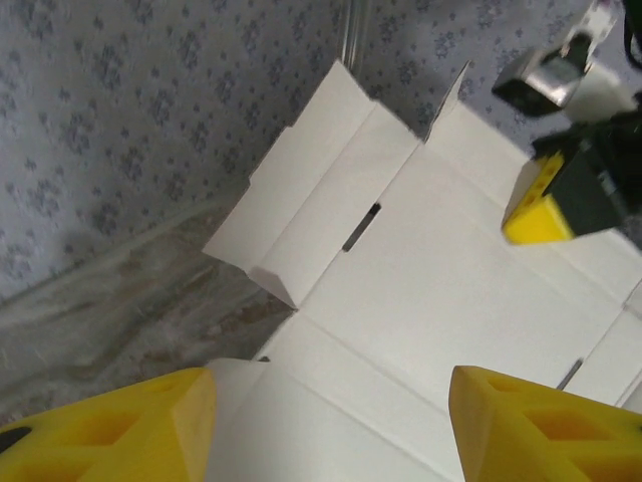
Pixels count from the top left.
Using depth, how far is pixel <182, 140> from pixel <524, 403>? Looks like 60.6 centimeters.
Is pixel <147, 282> more than 40 centimeters from where the picture was taken? Yes
Distance from camera to pixel <182, 140> minus distance to pixel <352, 84>: what is it? Pixel <182, 140> sits 35.2 centimeters further back.
Range to pixel <524, 403>? 7.1 centimeters.
How far off is pixel <498, 233> from whoever took this picture? 27.2 centimeters from the camera.
